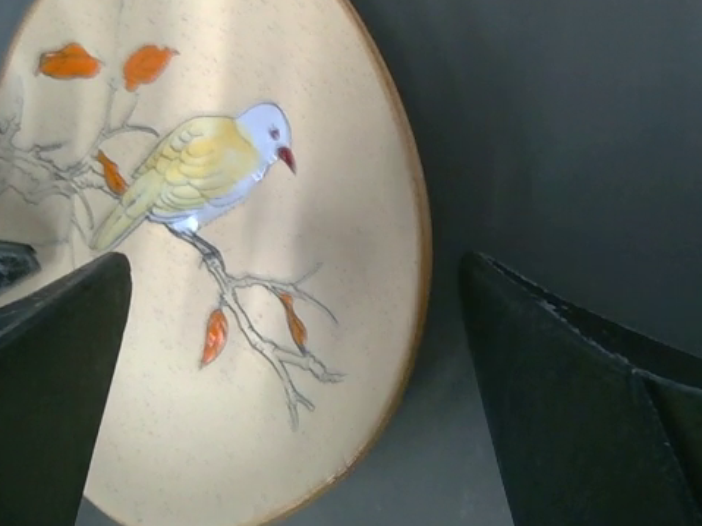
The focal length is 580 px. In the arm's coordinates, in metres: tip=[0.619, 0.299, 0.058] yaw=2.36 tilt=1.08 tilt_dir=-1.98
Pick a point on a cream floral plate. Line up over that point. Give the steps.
Cream floral plate: pixel (197, 115)
Going straight down, the gripper lands at: (333, 260)
Offset right in the image ~ -0.054 m
Offset up in the image ~ 0.048 m
Image right, in the arm's axes = (cos(yaw), sin(yaw)) = (cos(2.36), sin(2.36)) = (-0.710, 0.704)
Image up, in the arm's axes = (-sin(yaw), cos(yaw)) = (-0.704, -0.710)
Move = offset right * image right + offset up * image up = -0.054 * (-0.710, 0.704) + 0.048 * (-0.704, -0.710) = (0.005, -0.072) m
Target = tip + move = (0.619, 0.299) + (0.005, -0.072) = (0.624, 0.227) m
Distance to move = sqrt(0.005**2 + (-0.072)**2) = 0.072 m
Lined up before the move (within 0.02 m)? 0.072 >= 0.02, so no
